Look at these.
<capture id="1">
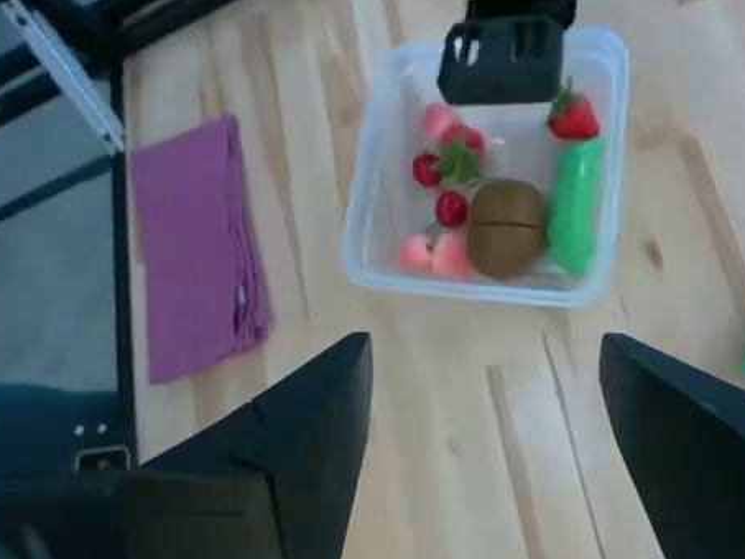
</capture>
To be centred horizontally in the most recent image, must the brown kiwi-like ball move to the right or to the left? left
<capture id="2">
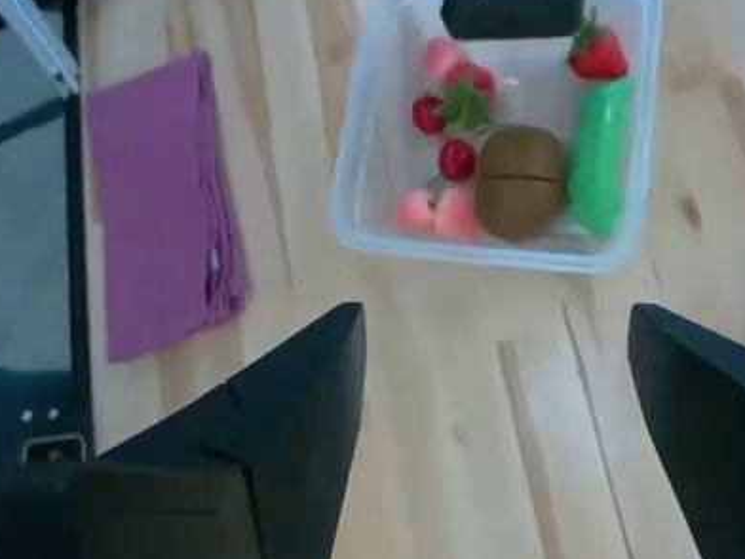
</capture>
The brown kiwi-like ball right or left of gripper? right
